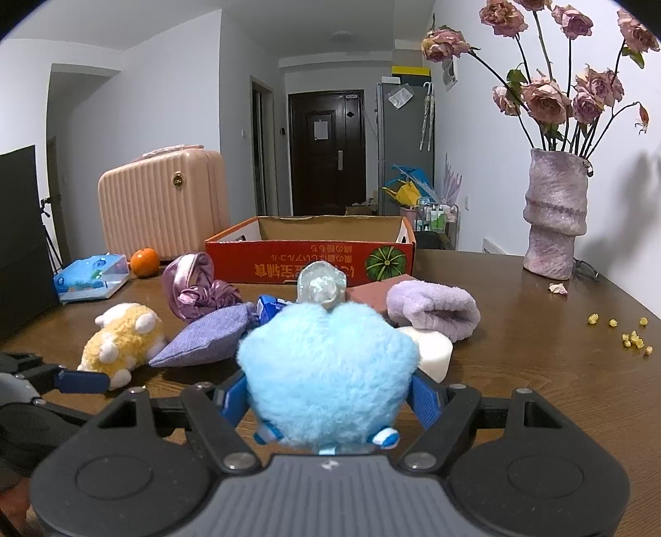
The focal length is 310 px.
**What distance separates point column 431, row 297 from the camera (meters)? No need to be exact.**
0.3 metres

**Is it the case that point column 447, row 169 is closer to the camera than point column 453, row 70? Yes or no?**
No

**If you measured from the camera, how much farther would point column 380, row 76 be than point column 214, row 90 (meters)? No need to be exact.**
1.5 metres

**How far is it from point column 252, row 64 over to point column 453, row 70 (meters)? No need to be exact.**
2.5 metres

**Using depth, how far is point column 214, row 90 from point column 447, row 169 (meters)? No need to be exact.**
2.2 metres

**Give the depth of point column 252, row 64 relative to the camera. (in meters) No need to be exact.**
2.8 metres

